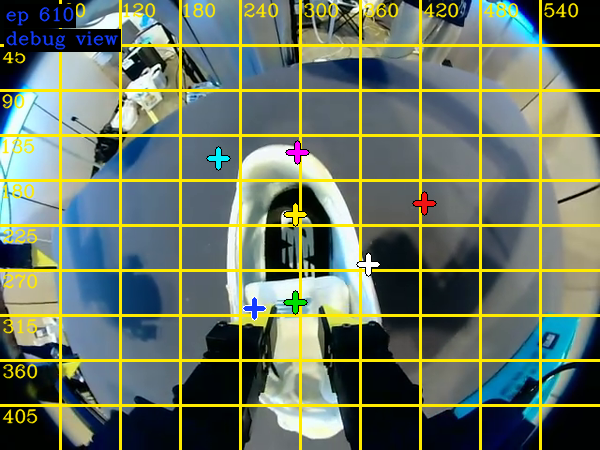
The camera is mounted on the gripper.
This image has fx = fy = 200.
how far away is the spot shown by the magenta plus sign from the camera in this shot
Around 9.8 cm
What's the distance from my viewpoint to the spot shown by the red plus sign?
Around 20.2 cm
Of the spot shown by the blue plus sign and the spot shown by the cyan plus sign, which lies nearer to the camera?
The spot shown by the blue plus sign
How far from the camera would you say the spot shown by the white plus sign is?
Around 19.9 cm
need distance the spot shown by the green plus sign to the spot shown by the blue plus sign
Around 2.9 cm
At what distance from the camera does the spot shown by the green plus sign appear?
Around 10.9 cm
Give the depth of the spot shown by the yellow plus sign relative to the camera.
Around 16.5 cm
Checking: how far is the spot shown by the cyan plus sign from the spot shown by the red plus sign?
Around 26.3 cm
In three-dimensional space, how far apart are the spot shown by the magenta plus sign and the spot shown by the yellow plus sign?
Around 7.3 cm
